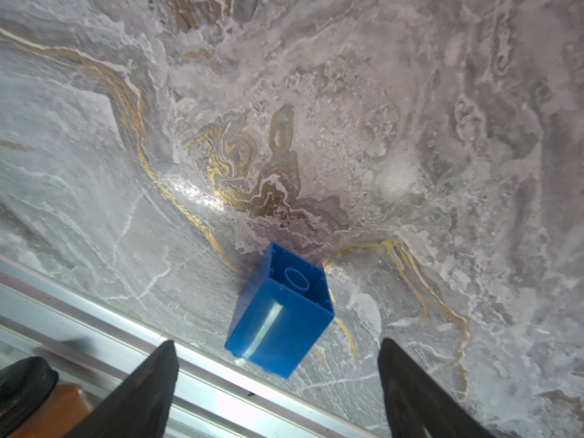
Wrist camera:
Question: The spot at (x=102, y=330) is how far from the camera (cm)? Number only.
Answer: 14.2

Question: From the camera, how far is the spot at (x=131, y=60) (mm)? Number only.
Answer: 97

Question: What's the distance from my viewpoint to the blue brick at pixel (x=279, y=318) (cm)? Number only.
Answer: 9.9

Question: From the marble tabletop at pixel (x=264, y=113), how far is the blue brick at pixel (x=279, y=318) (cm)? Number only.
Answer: 8.0

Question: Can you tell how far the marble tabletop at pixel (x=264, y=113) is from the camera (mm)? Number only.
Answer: 105

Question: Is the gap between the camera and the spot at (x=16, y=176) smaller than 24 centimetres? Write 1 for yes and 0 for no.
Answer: 1

